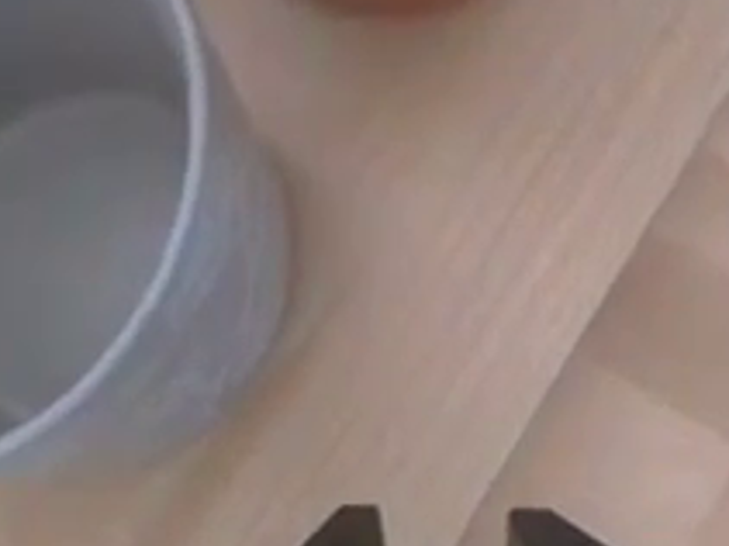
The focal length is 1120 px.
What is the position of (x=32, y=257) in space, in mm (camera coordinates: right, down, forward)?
(-71, -3, 240)

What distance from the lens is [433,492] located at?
228 mm

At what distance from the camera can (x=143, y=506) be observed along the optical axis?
0.238 metres

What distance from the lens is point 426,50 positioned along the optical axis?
0.251 meters

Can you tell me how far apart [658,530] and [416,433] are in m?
0.164

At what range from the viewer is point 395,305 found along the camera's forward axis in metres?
0.239

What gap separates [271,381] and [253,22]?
3.25 inches

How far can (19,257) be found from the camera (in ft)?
0.788

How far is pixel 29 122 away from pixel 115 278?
0.039m

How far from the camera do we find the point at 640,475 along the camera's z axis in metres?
0.366

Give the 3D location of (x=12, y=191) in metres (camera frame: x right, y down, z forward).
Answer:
(-0.076, -0.017, 0.243)

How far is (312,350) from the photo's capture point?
24.0cm

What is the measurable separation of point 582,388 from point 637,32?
0.528ft

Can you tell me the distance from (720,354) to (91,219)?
0.727 feet

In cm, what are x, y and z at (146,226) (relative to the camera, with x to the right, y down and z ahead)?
(-4.6, -0.9, 24.0)

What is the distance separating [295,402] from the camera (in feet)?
0.780

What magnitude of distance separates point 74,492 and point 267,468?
1.74 inches

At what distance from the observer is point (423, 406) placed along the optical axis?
0.762ft
